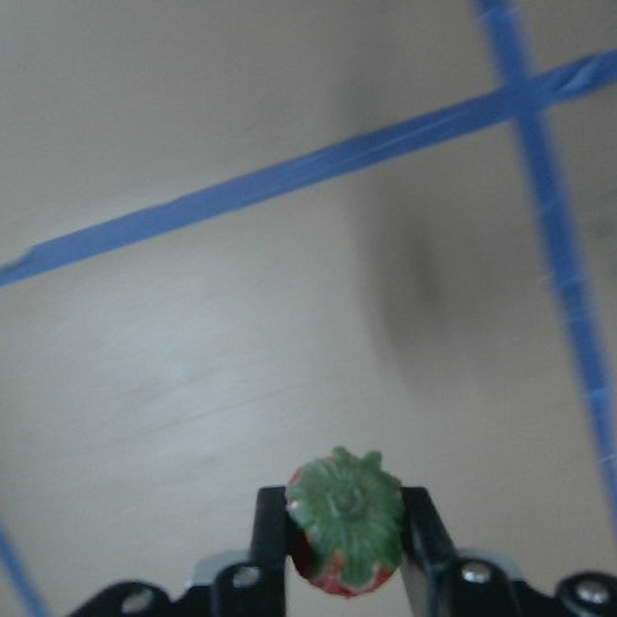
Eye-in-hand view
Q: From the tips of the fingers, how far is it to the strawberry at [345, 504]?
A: approx. 2.9 centimeters
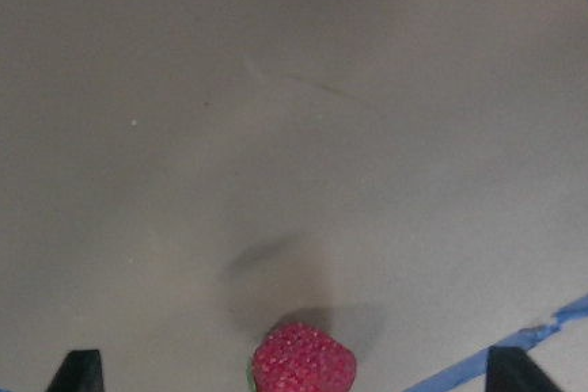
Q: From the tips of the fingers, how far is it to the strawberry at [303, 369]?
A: approx. 3.0 centimeters
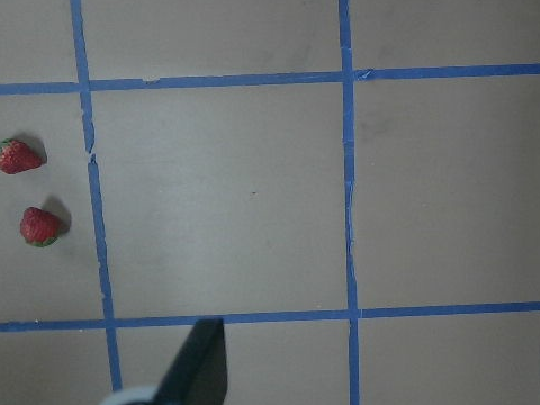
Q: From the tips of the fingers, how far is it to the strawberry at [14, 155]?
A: approx. 43.8 centimeters
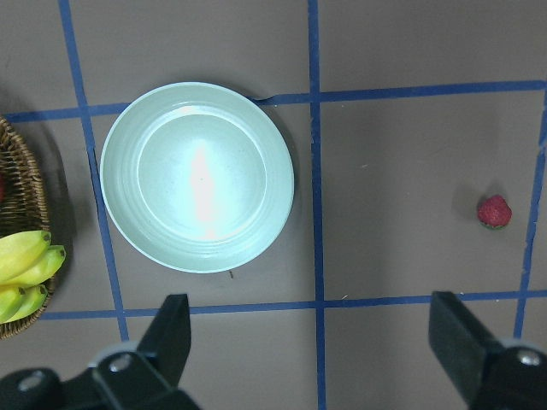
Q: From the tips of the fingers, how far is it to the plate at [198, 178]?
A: approx. 28.9 centimeters
